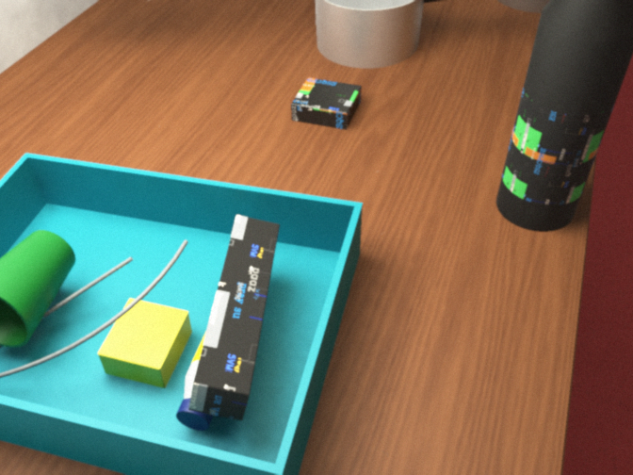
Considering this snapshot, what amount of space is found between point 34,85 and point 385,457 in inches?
31.22

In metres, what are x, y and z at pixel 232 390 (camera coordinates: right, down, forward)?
(-0.065, 0.118, 0.491)

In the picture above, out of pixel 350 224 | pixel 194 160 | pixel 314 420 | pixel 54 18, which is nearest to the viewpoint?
pixel 314 420

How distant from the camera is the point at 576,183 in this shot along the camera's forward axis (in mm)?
690

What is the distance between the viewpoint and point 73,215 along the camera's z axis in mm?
762

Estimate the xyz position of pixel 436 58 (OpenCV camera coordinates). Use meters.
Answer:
(0.188, -0.280, 1.015)

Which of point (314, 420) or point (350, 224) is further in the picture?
point (350, 224)

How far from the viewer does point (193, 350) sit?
619 mm

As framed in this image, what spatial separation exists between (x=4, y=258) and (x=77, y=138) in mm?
333

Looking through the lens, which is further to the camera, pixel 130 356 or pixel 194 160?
pixel 194 160

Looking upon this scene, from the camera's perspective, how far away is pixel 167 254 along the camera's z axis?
2.336 feet

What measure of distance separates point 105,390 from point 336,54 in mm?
638

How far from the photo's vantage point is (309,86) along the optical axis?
91.2 centimetres

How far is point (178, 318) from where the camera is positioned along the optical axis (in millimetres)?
606

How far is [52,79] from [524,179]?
733mm

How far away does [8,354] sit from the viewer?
61.7 centimetres

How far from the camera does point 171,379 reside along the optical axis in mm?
596
